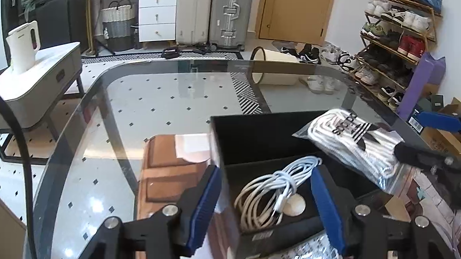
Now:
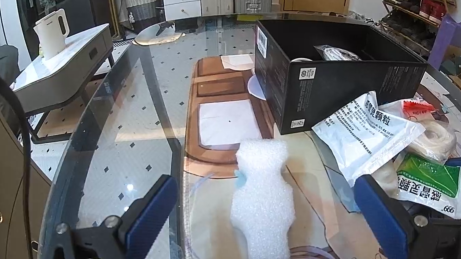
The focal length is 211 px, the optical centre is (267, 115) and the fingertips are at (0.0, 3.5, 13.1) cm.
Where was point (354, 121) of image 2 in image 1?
out of view
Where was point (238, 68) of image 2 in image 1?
[193, 159]
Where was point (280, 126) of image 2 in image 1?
[234, 255]
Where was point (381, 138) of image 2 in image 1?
out of view
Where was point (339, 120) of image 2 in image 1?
out of view
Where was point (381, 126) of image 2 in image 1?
out of view
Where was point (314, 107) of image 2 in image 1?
[271, 244]
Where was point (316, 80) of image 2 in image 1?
[274, 236]
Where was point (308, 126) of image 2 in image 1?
[265, 255]
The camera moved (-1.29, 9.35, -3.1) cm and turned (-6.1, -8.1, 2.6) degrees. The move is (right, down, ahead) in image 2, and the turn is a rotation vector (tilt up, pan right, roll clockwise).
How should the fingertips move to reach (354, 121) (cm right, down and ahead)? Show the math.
In image 1: out of view, so can't triangulate
Depth ≈ 16.6 cm
Right of the camera ≈ 7.4 cm
Down from the camera ≈ 0.6 cm
From the fingertips = (right, down, depth) - fingertips = (7.4, 0.6, 16.6) - (0.0, 3.5, 13.1) = (7.4, -2.9, 3.5) cm
Between the fingers? no
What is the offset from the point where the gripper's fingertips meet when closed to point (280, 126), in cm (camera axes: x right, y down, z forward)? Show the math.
In image 1: (234, 255)
Lens distortion: too large to triangulate
Depth ≈ 18.7 cm
Right of the camera = (x - centre x) · depth / focal length = (280 - 267) · 18.7 / 211 = 1.2 cm
Down from the camera = (y - centre y) · depth / focal length = (126 - 115) · 18.7 / 211 = 1.0 cm
From the fingertips = (right, down, depth) - fingertips = (1.2, 1.0, 18.7) - (0.0, 3.5, 13.1) = (1.2, -2.5, 5.6) cm
Between the fingers? no
